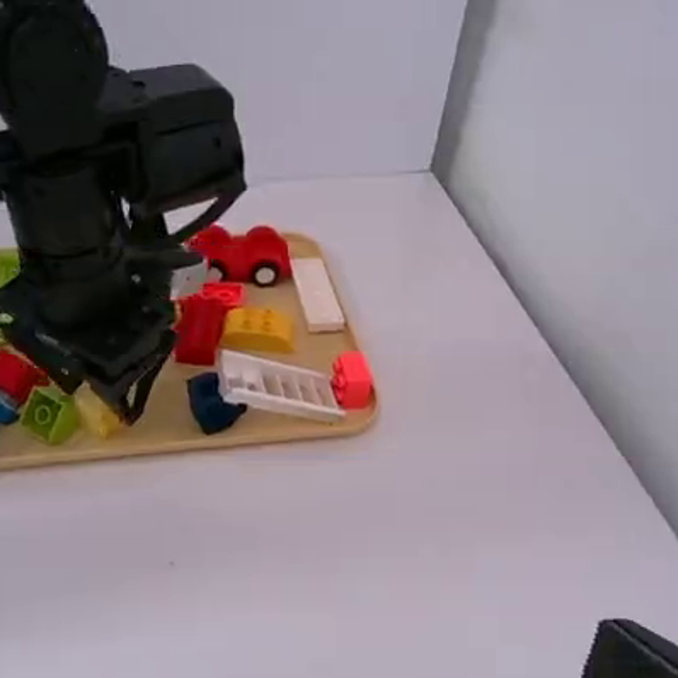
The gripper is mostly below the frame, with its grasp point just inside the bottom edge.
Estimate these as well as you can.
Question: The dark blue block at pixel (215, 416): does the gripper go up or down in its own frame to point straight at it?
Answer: It's down in the gripper's frame.

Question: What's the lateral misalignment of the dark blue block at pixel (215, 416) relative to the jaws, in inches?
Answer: Probably 1.6 in left.

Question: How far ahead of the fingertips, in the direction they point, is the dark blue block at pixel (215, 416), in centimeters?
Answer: About 36.8 cm, forward only.

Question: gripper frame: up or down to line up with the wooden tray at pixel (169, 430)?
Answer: Move down.

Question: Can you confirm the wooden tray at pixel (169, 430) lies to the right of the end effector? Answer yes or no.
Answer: no

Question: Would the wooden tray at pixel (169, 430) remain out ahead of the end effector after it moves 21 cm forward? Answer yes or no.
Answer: yes

